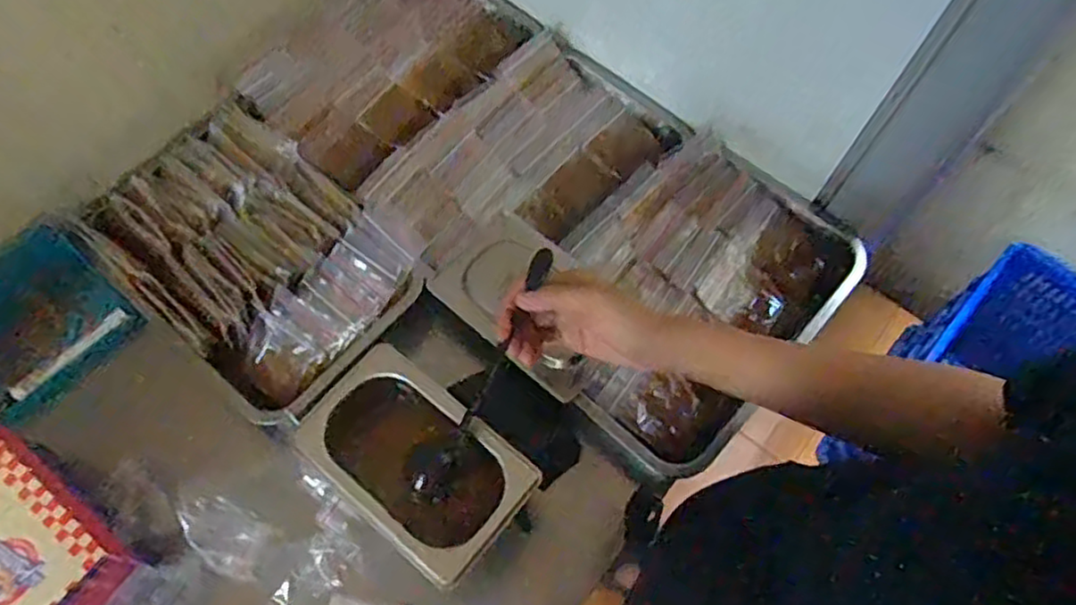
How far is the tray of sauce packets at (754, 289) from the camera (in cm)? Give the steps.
Edges: (781, 187), (583, 428)
Physical size ≈ 30.0 cm
Size in the image = √((781 − 583)² + (428 − 187)²) = 312 px
Focal length ≈ 700 px
Depth = focal length × physical size / size in the image = 700 × 30.0 / 312 = 67.3 cm
